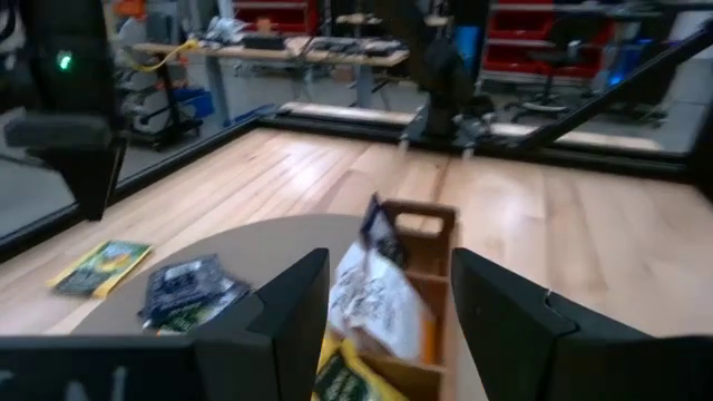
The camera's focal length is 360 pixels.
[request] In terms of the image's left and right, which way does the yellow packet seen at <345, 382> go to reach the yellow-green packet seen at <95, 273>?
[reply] left
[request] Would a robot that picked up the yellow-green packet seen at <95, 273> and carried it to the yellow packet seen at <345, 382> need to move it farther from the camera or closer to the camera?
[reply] closer
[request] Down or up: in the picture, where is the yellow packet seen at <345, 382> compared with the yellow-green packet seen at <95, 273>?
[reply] down
